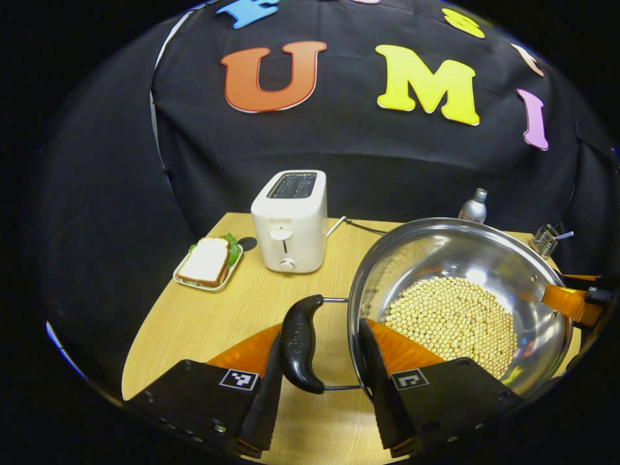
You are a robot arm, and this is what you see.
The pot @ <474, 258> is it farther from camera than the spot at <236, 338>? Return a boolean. False
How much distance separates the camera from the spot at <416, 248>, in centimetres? 19.8 centimetres.
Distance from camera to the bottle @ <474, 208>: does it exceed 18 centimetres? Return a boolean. True
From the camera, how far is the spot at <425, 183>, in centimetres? 57.3 centimetres.
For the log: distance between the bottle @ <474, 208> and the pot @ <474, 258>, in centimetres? 21.6 centimetres.
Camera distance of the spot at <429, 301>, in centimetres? 18.1 centimetres.
